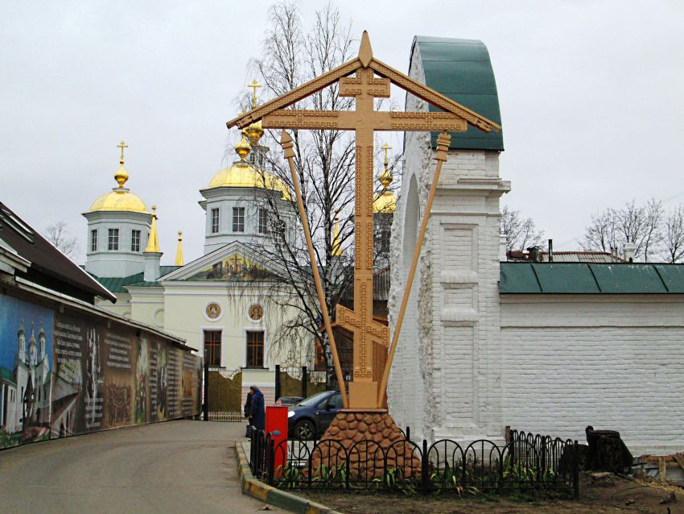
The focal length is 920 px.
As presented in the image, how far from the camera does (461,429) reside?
14227 millimetres

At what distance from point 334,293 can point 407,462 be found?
49.1 feet

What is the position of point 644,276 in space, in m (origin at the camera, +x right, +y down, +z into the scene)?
(4.86, 0.32, 14.80)

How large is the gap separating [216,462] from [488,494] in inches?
235

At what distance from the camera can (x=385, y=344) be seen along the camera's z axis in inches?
488

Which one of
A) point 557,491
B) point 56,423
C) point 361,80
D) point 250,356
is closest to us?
point 557,491

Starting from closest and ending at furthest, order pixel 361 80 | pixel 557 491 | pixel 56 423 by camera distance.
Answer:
pixel 557 491 < pixel 361 80 < pixel 56 423

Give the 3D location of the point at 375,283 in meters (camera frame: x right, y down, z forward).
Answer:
(1.57, 1.23, 43.41)

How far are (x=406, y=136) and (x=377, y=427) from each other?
794 cm

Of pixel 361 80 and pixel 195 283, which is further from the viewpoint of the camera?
pixel 195 283

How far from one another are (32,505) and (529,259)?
20.9 m

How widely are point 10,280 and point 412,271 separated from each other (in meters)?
6.76

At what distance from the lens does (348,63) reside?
1290cm

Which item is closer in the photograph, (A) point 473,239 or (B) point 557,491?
(B) point 557,491

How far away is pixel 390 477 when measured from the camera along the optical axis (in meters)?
11.0

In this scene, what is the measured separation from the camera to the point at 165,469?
546 inches

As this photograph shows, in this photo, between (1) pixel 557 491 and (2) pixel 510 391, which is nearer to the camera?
(1) pixel 557 491

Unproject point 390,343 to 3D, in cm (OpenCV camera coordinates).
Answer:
(74, 131, 1396)

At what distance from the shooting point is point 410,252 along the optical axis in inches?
723

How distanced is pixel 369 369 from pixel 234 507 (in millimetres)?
2976

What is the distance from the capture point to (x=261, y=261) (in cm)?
2947

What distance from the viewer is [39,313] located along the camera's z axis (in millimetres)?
17562

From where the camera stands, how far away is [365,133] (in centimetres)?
1284
